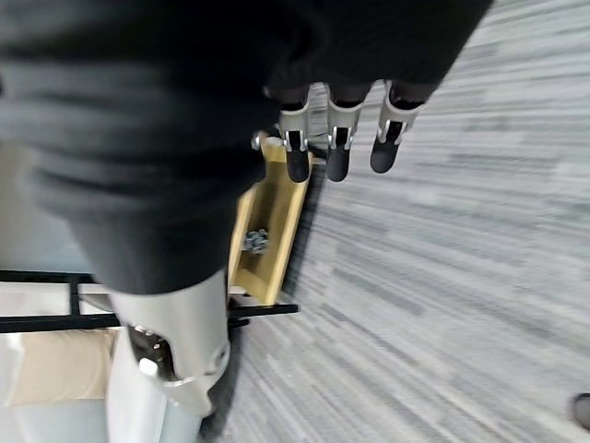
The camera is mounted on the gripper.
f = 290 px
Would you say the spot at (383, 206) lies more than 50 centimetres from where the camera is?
Yes.
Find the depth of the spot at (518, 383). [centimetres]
52.9 centimetres.
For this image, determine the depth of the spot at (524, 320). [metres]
0.537 metres.
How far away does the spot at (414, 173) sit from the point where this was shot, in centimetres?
73.9 centimetres.
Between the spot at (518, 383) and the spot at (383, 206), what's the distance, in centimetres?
46.7 centimetres.
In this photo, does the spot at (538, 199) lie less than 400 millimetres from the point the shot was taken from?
No.
